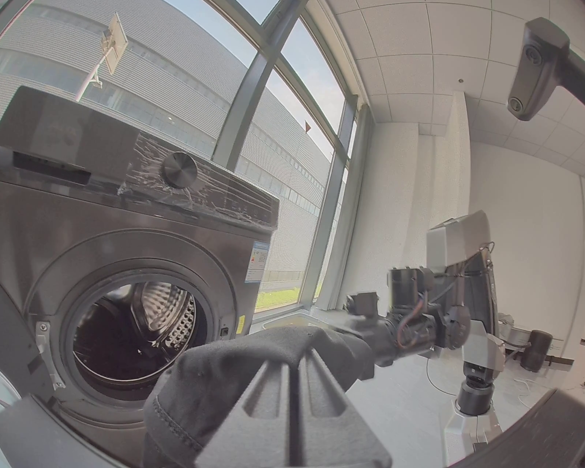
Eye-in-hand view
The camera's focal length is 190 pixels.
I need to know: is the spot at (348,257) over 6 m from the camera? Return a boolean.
False
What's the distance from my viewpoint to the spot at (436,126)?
Approx. 2.18 m
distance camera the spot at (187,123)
Approx. 0.86 m
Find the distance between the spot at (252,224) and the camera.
Approx. 0.43 m
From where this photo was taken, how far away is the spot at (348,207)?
Approx. 2.36 m
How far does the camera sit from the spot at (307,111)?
Approx. 1.68 m
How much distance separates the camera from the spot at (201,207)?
Approx. 0.32 m
